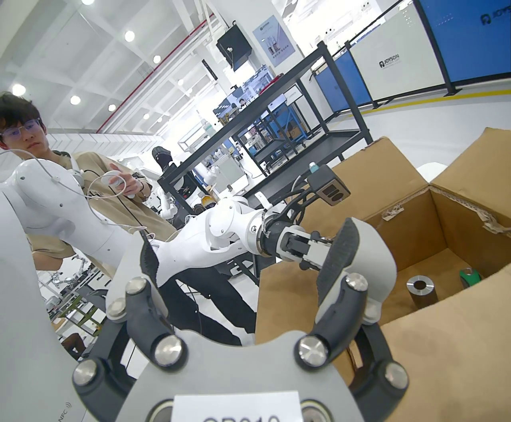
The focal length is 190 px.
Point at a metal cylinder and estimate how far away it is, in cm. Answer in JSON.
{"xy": [421, 287], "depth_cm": 30.5}
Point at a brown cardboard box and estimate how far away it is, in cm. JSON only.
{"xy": [435, 232], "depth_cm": 34.6}
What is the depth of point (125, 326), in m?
0.08
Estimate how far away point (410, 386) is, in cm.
15.8
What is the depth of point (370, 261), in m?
0.08
